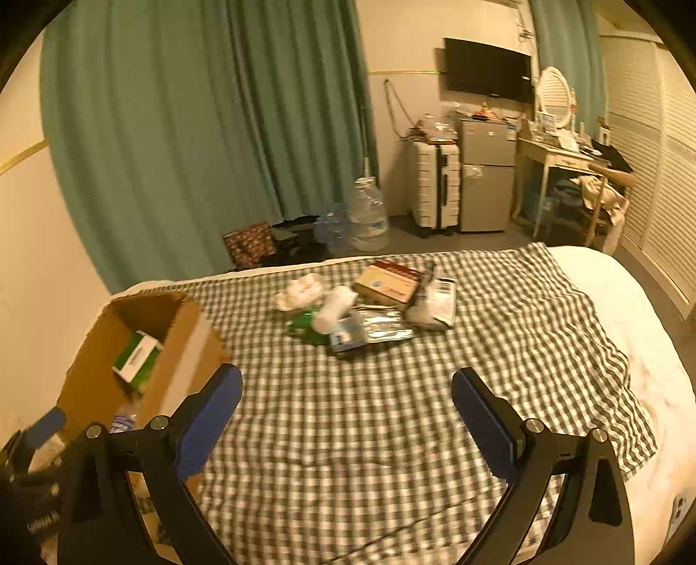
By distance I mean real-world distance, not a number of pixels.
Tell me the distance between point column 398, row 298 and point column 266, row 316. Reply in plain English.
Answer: Estimated: 24.1 centimetres.
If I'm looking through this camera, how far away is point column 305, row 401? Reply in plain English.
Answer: Point column 305, row 401 sits about 34.6 centimetres away.
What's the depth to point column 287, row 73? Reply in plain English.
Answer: 141.4 centimetres or so.
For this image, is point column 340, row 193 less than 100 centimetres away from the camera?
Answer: Nope.
